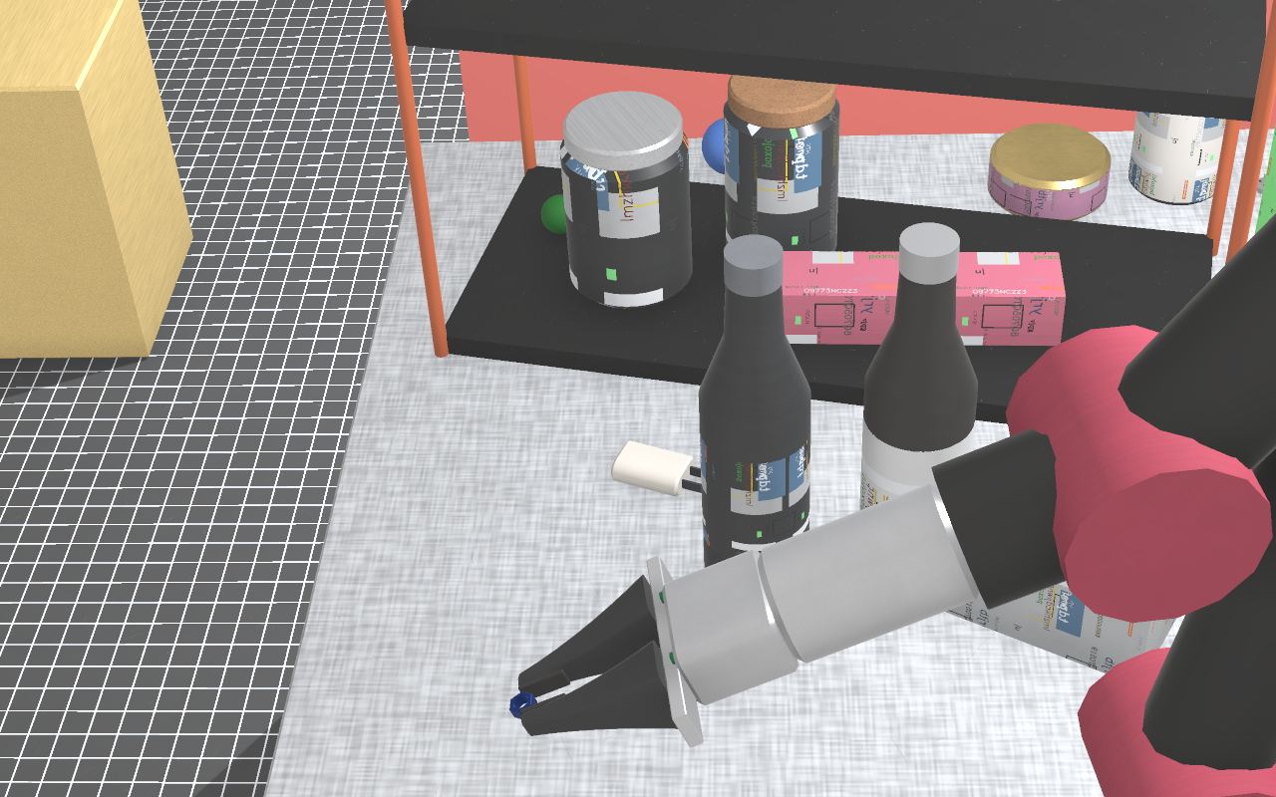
What depth does the camera see the jar seen at (782, 161) at (feet)? No need to be exact. -> Roughly 4 ft
How far is the plug seen at (655, 469) from me, looking through this camera (feet)? No need to be exact. -> Roughly 4 ft
Which one is closer up, the nut seen at (520, 700) or the can seen at (1049, 171)? -> The nut
Could you estimate how far the point at (808, 467) is from the camera (feet)? No need to be exact. -> Roughly 3 ft
Who is nearer to the camera, the point at (1016, 404) or the point at (913, 206)? -> The point at (1016, 404)
